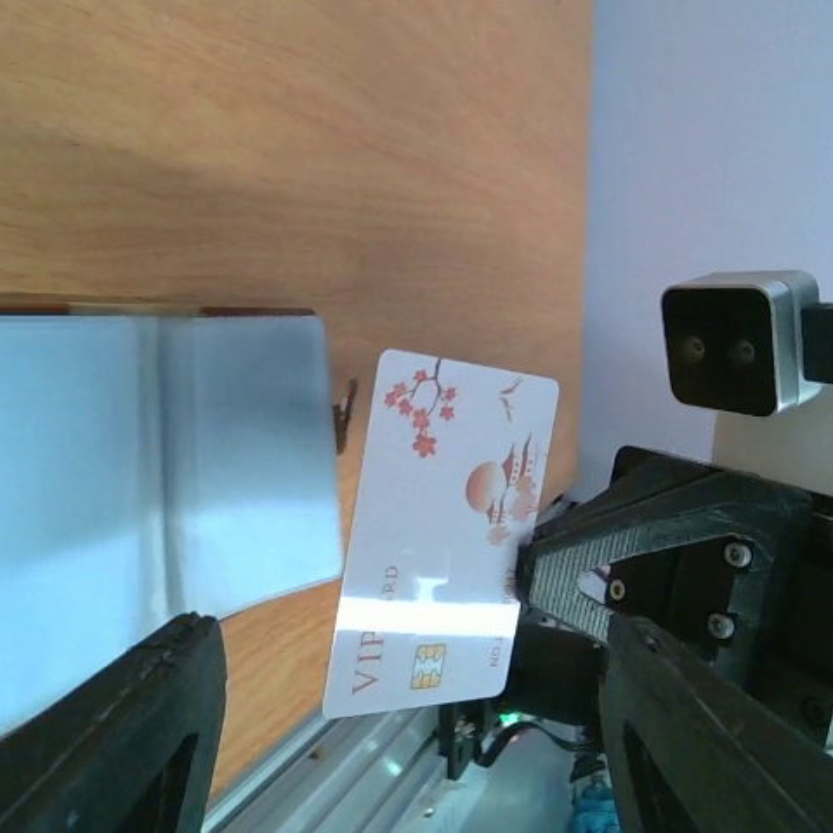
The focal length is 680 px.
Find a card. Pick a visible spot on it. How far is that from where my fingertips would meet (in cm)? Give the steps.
Where the fingertips would meet: at (412, 652), depth ≈ 9.5 cm
Card: at (457, 429), depth ≈ 16.0 cm
Ahead = object depth - fingertip depth = 16.0 - 9.5 = 6.5 cm
Right of the fingertips ≈ 1.1 cm
Down from the fingertips ≈ -3.0 cm
Straight-line distance = sqrt(ahead^2 + right^2 + down^2) = sqrt(6.5^2 + 1.1^2 + (-3.0)^2) = 7.2 cm
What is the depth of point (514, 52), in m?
0.465
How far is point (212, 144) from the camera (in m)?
0.215
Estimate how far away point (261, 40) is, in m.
0.232
